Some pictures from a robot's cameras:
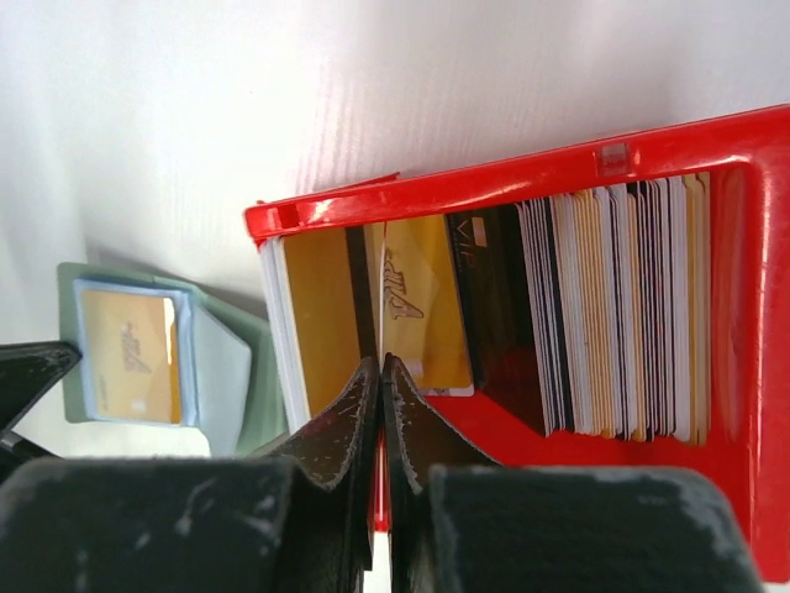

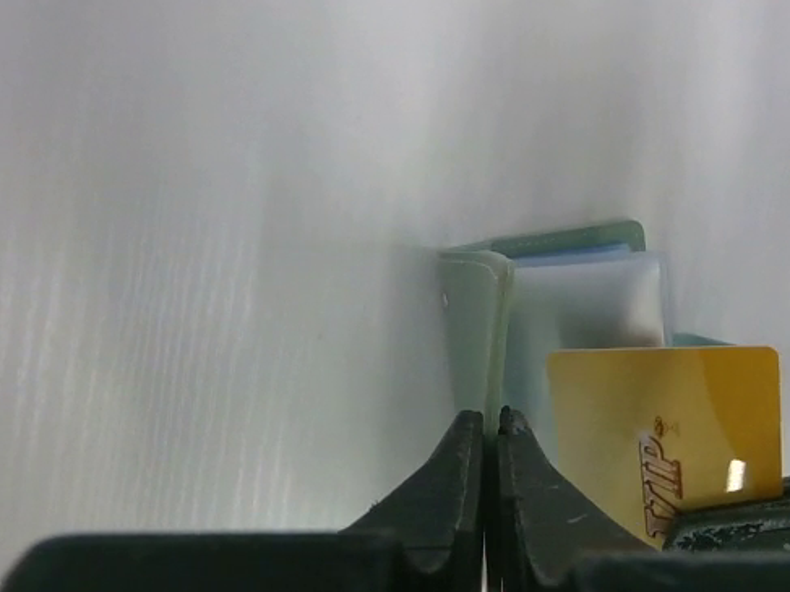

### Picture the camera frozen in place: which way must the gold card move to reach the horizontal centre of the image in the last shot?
left

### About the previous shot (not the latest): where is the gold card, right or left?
left

